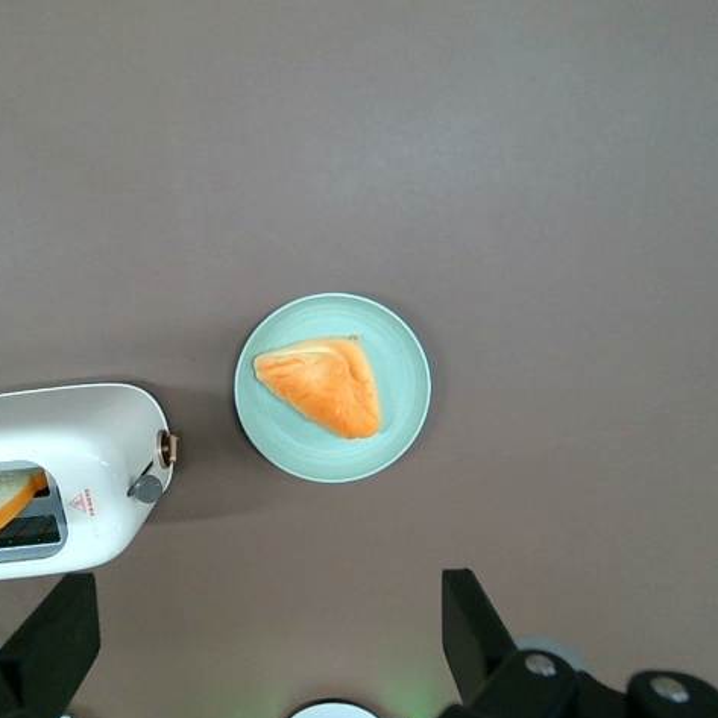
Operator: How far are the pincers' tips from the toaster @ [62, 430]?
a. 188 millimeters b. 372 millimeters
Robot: b
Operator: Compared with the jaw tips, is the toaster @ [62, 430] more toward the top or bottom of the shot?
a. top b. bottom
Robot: a
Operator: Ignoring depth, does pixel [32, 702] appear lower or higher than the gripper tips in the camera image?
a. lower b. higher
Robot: a
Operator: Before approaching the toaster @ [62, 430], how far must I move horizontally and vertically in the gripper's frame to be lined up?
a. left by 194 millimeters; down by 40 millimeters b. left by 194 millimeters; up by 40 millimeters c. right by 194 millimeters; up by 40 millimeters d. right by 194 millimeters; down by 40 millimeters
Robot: a
